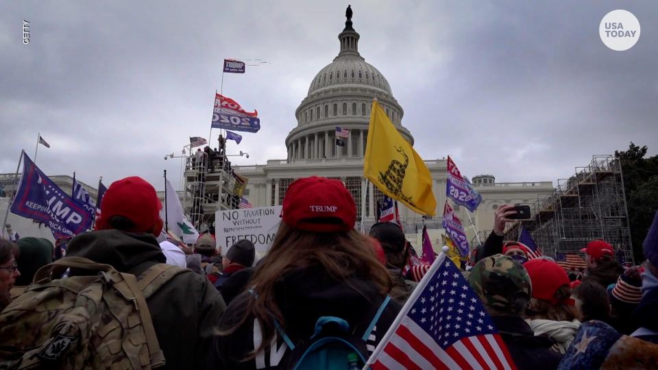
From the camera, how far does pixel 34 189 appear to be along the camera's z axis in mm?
9930

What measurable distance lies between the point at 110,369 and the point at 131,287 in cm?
35

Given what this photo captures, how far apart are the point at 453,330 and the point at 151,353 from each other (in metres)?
1.30

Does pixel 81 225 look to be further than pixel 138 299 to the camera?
Yes

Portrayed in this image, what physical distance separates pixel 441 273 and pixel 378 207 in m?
9.47

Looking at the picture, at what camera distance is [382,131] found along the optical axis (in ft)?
24.4

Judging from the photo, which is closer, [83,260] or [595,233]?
[83,260]

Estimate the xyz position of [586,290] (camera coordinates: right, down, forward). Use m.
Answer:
(1.73, 0.71, 3.40)

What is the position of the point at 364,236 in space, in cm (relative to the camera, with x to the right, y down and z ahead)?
(17, 24, 240)

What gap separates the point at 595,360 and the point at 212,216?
28.8 meters

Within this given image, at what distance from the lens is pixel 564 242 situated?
31.8m

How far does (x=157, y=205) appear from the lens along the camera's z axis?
2762 mm

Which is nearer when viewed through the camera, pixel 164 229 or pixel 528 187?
pixel 164 229

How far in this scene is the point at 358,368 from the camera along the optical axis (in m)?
1.83

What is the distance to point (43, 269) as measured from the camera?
2363 mm

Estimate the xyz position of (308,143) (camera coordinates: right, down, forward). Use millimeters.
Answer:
(-3130, -6420, 78312)

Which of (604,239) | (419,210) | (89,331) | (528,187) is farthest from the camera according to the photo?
(528,187)

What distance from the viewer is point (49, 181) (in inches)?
401

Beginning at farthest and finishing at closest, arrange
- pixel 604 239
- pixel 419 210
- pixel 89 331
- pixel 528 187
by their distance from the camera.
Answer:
pixel 528 187
pixel 604 239
pixel 419 210
pixel 89 331

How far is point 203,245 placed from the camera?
7.51m

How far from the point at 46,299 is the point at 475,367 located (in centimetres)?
180

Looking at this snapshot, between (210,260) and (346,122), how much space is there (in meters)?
69.5

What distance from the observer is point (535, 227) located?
129 ft
